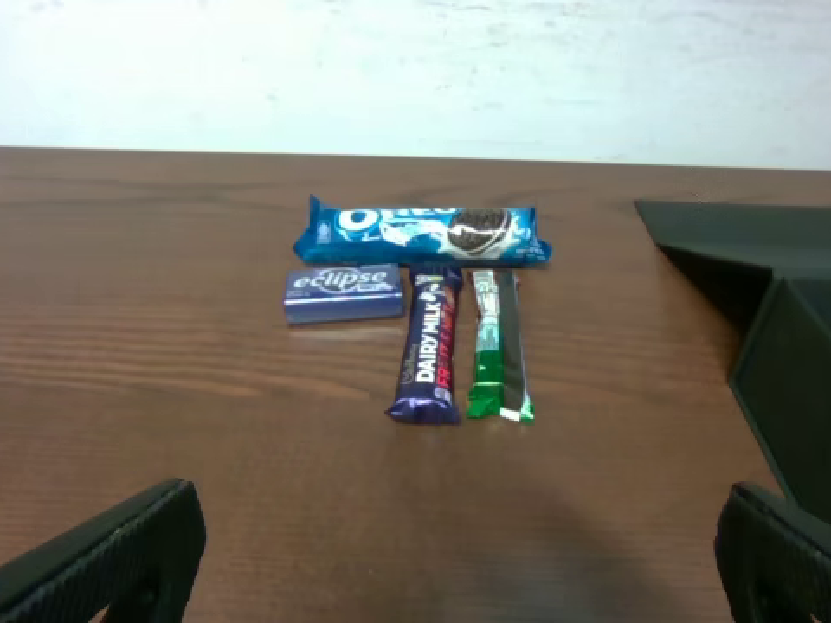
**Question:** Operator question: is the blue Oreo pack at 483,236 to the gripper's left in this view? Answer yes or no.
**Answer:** no

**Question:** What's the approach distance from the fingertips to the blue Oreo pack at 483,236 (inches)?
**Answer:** 12.6

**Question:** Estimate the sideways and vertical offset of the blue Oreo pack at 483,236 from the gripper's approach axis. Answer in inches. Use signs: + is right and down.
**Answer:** (0.8, 2.3)

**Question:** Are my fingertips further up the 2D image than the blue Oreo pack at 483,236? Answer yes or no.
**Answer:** no

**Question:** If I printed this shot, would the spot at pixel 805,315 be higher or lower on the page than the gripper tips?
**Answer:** higher

